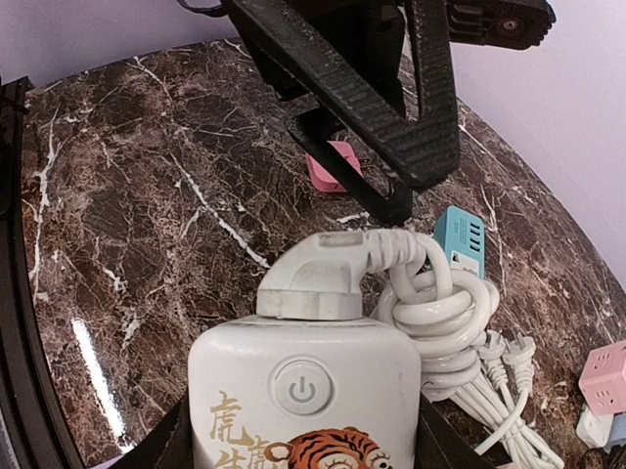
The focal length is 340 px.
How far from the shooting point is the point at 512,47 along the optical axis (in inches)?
5.18

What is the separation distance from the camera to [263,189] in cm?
33.9

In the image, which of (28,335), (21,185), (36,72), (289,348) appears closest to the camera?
(289,348)

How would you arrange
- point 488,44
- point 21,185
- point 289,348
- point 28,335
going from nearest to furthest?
point 289,348 → point 488,44 → point 28,335 → point 21,185

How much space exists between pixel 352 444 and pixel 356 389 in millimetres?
13

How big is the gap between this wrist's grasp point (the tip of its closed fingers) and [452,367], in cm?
6.1

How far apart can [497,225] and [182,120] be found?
1.369 feet

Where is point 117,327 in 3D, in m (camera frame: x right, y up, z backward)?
(-0.149, -0.074, -0.233)

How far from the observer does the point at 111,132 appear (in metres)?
0.345

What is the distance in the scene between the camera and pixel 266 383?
6.9 cm

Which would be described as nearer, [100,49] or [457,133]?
[457,133]

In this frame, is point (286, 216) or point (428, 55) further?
point (286, 216)

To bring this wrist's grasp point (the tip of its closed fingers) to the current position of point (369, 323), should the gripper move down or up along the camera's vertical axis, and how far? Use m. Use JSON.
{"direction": "up", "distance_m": 0.030}

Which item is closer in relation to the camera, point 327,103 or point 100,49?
point 327,103

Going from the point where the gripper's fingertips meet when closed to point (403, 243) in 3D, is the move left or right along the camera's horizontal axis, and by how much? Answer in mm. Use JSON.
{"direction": "right", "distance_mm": 34}

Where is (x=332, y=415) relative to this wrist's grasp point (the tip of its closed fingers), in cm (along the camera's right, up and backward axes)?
(0.6, 1.2, 2.7)

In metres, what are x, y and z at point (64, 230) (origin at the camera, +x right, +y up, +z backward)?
(-0.231, 0.005, -0.266)

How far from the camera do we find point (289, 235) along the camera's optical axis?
12.35 inches

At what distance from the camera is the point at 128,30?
1.445ft

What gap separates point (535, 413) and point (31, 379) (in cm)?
46.3

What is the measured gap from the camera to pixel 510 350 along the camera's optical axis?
0.252m

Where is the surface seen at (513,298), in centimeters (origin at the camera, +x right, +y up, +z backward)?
(23.7, -7.2, -32.5)

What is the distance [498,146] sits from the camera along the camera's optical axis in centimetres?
49.5

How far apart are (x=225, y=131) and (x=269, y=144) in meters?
0.056

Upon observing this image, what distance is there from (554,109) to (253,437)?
2.051 feet

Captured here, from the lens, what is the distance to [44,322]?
0.712 feet

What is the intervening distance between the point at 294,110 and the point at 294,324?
393mm
